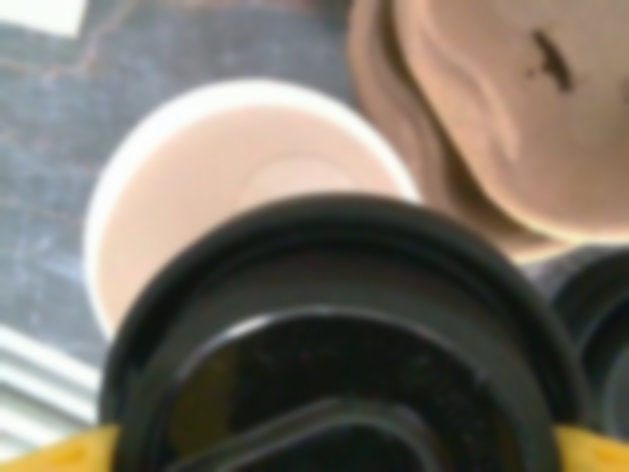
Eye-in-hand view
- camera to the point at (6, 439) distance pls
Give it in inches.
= 11
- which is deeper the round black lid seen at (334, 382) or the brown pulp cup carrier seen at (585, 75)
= brown pulp cup carrier
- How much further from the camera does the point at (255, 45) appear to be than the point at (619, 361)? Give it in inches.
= 2
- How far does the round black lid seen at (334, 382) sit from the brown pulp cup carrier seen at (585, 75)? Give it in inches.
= 5
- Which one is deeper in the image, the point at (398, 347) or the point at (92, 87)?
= point at (92, 87)
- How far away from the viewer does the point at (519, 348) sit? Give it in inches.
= 4
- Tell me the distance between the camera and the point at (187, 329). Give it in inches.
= 3
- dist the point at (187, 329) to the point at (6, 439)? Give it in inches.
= 10
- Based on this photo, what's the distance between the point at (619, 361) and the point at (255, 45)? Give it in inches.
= 8
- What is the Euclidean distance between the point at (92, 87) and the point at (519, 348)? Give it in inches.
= 9
